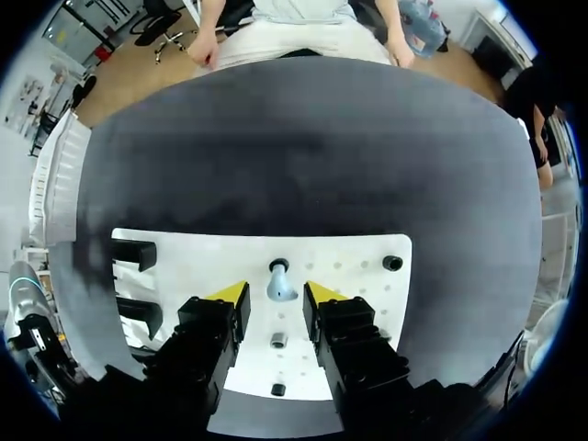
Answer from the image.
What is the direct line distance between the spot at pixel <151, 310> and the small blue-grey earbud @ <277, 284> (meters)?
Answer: Roughly 0.124m.
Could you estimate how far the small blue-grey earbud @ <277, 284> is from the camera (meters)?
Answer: Maybe 0.103m.
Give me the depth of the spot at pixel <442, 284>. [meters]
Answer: About 0.119m from the camera.
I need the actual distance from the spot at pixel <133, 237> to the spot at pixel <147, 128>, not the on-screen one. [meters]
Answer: That's roughly 0.131m.
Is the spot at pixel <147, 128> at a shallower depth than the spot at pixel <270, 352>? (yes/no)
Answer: no
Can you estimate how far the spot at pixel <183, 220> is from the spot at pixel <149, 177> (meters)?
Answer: Approximately 0.069m.
